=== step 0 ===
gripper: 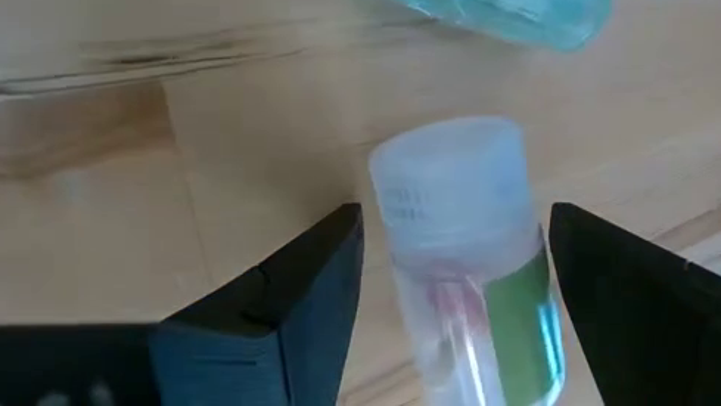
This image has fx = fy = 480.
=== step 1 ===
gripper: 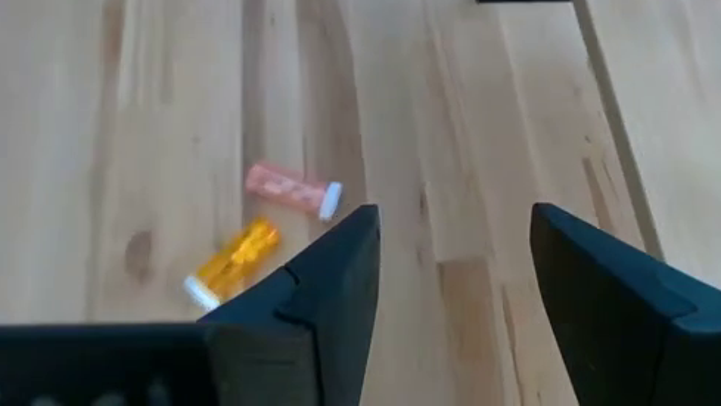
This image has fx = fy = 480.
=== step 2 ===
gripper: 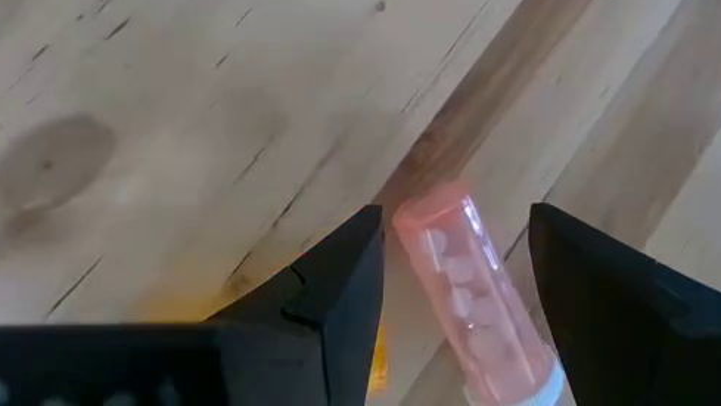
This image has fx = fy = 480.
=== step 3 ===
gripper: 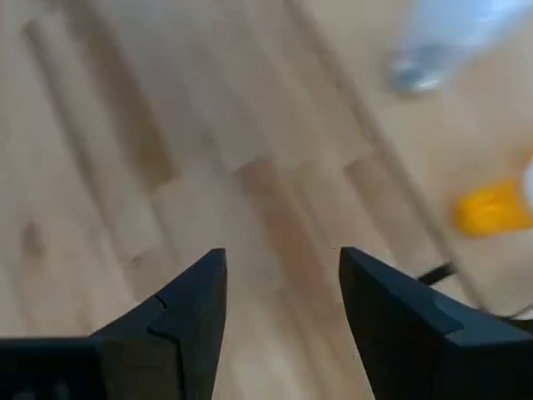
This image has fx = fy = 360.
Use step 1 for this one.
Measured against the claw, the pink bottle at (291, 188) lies left.
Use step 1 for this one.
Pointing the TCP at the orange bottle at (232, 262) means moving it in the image down.
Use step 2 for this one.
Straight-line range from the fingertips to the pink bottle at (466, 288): 3.0 cm.
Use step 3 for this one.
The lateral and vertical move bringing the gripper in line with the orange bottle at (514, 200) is 9.2 cm right and 0.6 cm up.
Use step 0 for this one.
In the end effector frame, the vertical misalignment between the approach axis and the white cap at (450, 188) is 1.7 cm up.
